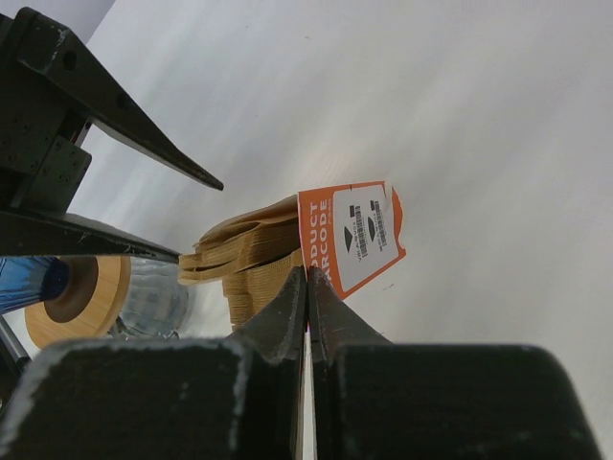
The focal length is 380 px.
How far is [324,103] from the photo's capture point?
42.2 centimetres

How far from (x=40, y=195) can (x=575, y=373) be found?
354 millimetres

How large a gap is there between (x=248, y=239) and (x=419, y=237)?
7.68 inches

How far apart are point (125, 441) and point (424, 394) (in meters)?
0.025

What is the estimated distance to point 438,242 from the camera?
0.327m

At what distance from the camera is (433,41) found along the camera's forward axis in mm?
391

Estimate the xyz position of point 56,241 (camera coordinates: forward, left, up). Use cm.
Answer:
(18.4, 12.2, -0.8)

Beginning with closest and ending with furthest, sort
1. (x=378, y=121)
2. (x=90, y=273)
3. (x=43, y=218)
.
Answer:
1. (x=43, y=218)
2. (x=90, y=273)
3. (x=378, y=121)

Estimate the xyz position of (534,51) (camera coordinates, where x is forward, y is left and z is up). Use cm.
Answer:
(34.5, -20.8, 15.8)

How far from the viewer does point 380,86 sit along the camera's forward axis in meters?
0.399

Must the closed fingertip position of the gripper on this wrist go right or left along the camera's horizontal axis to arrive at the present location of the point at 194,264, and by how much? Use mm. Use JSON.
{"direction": "left", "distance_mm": 61}

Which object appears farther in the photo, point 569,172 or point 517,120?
point 517,120

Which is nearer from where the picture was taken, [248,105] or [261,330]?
[261,330]

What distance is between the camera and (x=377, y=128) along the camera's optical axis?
38.5cm

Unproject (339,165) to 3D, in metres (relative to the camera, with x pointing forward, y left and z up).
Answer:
(0.389, -0.032, 0.061)

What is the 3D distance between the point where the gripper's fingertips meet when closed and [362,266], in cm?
3.9

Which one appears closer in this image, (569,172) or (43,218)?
(43,218)

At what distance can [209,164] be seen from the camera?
466mm

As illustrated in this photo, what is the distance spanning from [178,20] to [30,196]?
1.667ft

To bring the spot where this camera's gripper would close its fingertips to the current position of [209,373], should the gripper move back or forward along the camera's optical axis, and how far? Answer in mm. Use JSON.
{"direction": "back", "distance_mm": 115}

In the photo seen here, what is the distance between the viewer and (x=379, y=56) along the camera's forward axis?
41.2 cm

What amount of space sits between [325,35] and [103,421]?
488 millimetres

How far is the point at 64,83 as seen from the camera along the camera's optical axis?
0.162 metres

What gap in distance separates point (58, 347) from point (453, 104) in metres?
0.383

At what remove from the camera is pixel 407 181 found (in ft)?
1.164

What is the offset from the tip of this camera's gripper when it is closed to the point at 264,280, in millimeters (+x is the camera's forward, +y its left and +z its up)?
(39, 20, -10)

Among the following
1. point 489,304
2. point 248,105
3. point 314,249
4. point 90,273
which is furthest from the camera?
point 248,105
